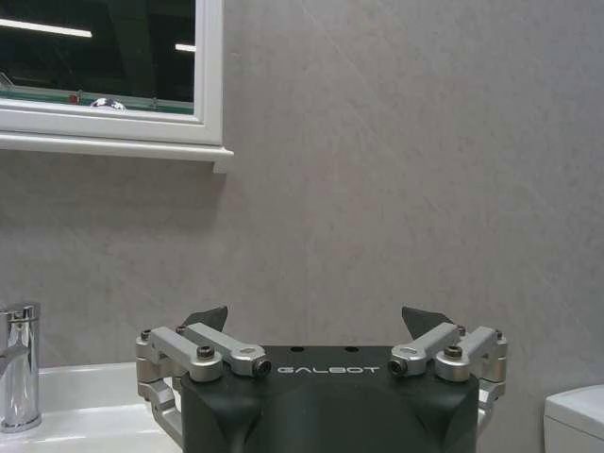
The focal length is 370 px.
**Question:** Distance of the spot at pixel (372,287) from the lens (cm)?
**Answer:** 80.9

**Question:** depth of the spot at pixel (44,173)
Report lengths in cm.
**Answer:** 65.7

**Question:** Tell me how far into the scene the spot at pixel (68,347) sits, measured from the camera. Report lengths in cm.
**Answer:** 64.8

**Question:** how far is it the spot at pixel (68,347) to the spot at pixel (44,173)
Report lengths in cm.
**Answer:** 31.5

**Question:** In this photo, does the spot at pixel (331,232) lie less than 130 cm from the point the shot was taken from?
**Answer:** Yes

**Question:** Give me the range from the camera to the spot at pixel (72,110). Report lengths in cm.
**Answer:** 57.5

